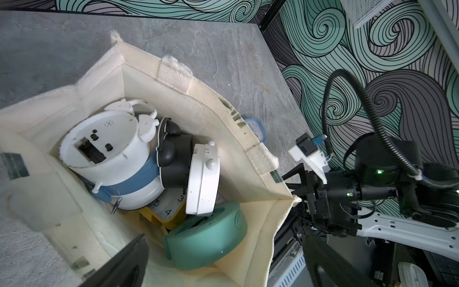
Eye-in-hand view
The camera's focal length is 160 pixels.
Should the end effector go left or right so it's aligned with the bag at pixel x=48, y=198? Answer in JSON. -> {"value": "left"}
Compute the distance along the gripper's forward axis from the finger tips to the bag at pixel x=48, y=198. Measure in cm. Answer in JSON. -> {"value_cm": 3.2}
